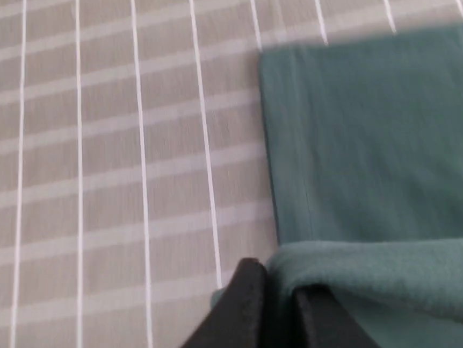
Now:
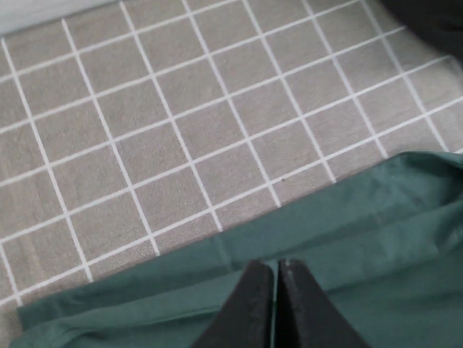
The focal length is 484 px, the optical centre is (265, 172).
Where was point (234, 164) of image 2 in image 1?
out of view
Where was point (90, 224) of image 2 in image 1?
out of view
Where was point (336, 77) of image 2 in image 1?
out of view
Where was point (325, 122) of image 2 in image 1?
out of view
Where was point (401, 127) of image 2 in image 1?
out of view
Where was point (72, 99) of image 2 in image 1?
out of view
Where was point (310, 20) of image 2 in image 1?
out of view
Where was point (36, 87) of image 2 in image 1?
out of view
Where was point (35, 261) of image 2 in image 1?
[278, 11]
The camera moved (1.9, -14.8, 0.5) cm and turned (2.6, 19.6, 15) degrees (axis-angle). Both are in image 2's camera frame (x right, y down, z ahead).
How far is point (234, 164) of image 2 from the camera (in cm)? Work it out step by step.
In image 1: out of view, so can't triangulate
Estimated depth ≈ 36.8 cm
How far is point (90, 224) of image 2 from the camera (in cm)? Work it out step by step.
In image 1: out of view, so can't triangulate
Estimated depth ≈ 34.8 cm
